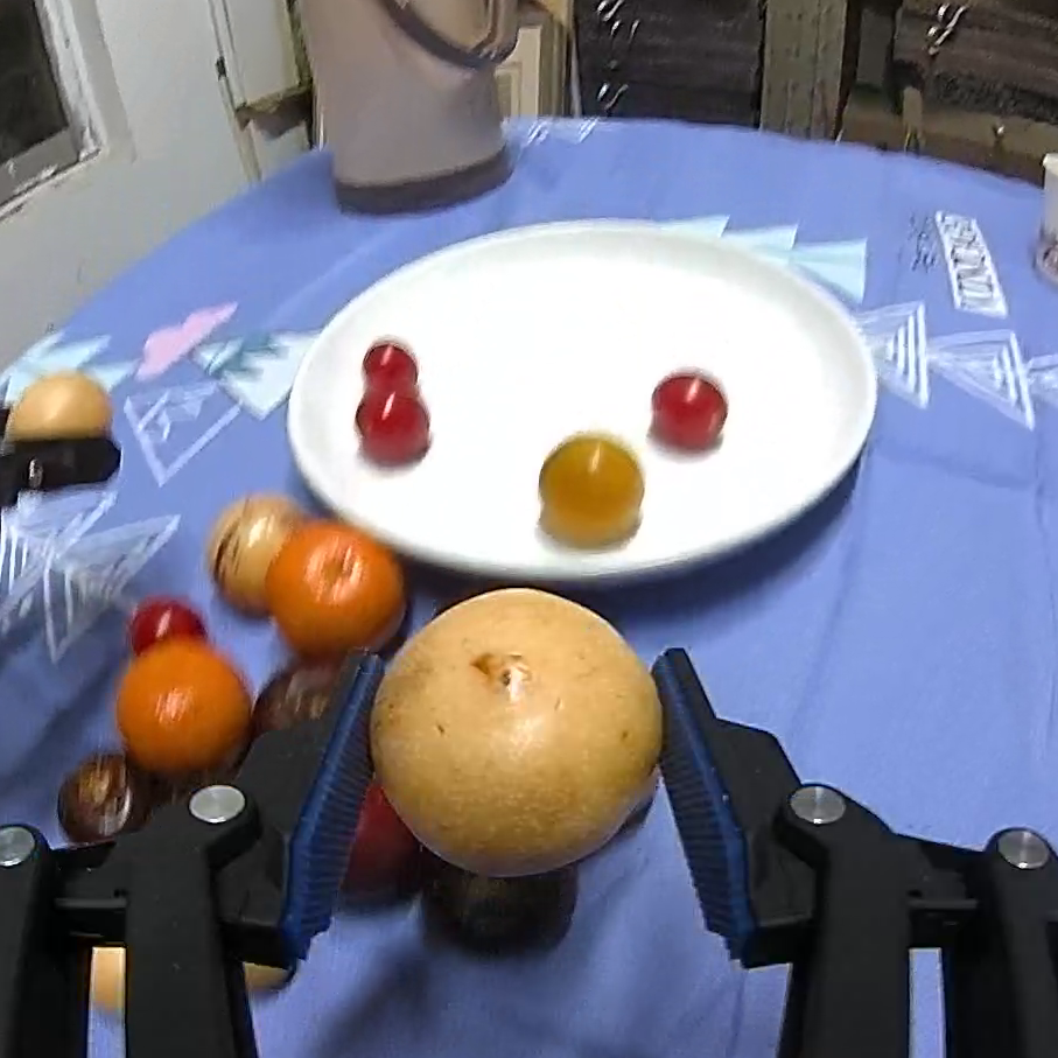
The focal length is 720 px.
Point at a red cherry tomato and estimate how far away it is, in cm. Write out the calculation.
Pixel: (689, 410)
Endpoints: (688, 449), (691, 372)
Size in the image = √((691 − 688)² + (449 − 372)²) = 77 px
Real size ≈ 3.1 cm
Distance = focal length × real size ÷ size in the image = 720 × 3.1 ÷ 77 = 29.0 cm
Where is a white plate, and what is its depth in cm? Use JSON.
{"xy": [540, 335], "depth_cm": 37.1}
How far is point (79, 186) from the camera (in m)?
1.168
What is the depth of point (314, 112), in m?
1.612
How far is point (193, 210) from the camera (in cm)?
142.3
